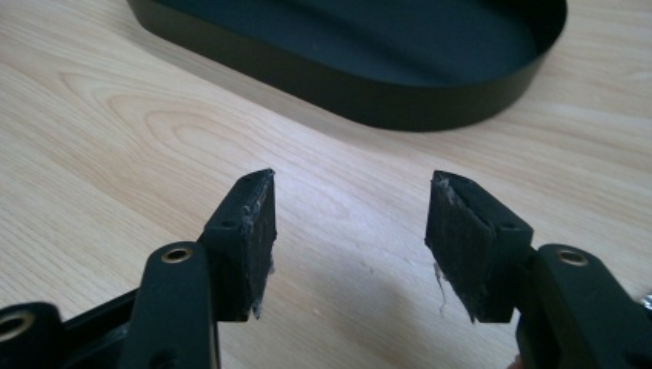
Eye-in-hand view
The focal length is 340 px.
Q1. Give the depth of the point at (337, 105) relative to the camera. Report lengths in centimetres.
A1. 17.0 cm

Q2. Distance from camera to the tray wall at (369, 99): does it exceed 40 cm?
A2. No

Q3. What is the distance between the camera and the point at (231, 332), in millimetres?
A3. 119 mm

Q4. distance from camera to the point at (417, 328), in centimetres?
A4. 11.8 cm

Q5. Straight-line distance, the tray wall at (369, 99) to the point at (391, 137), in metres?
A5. 0.023 m

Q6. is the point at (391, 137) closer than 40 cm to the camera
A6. Yes

